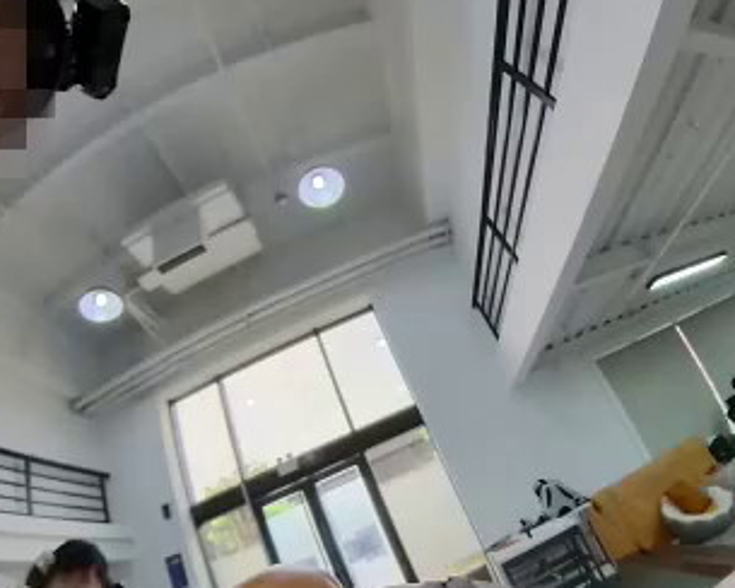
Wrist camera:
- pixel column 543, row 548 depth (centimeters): 199.3
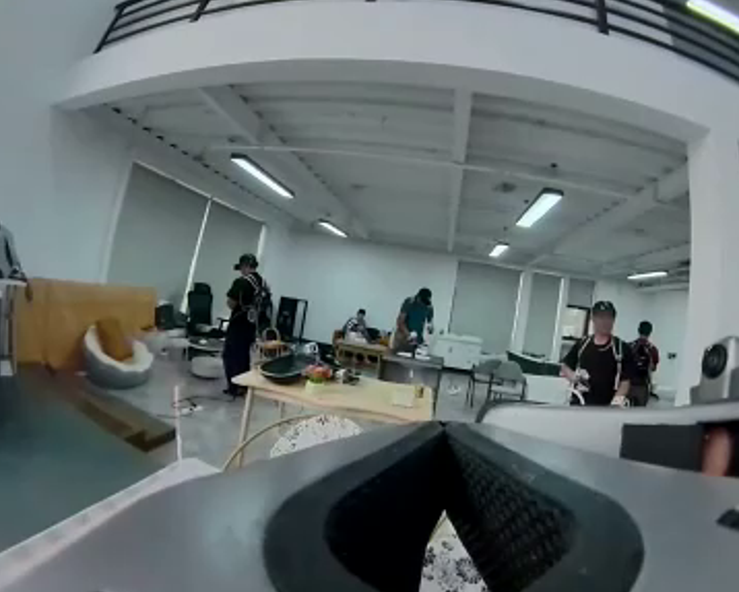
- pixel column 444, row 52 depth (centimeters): 119.0
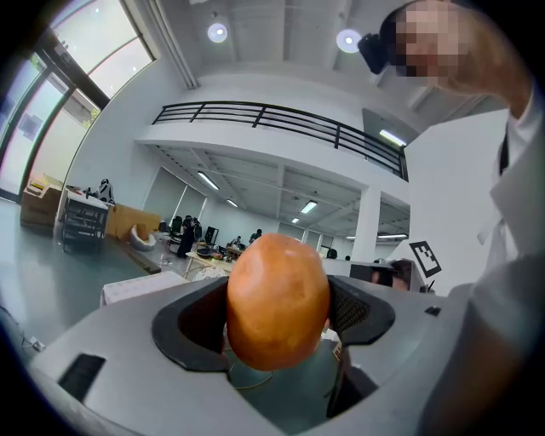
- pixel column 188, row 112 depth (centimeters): 202.9
